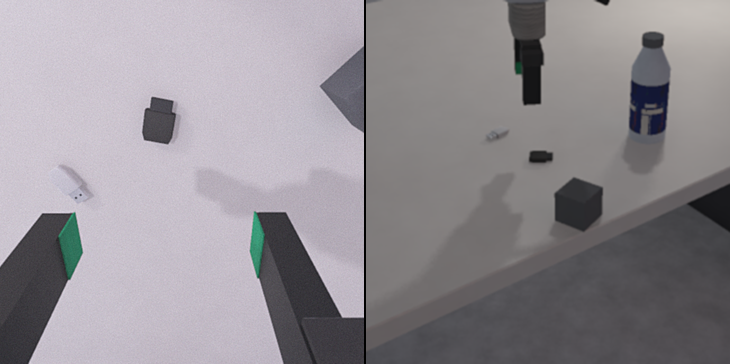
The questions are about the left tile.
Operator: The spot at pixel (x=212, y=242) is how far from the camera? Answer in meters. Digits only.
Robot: 0.293
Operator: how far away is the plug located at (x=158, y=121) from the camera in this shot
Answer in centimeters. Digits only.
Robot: 23.0
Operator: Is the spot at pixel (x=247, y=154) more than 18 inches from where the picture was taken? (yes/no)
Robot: no
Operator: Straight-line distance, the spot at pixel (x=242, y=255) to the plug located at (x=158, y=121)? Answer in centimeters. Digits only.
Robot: 15.5
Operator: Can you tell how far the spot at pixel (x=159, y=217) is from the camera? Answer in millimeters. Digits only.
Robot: 280
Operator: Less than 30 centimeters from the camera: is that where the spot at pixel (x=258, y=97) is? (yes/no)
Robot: yes
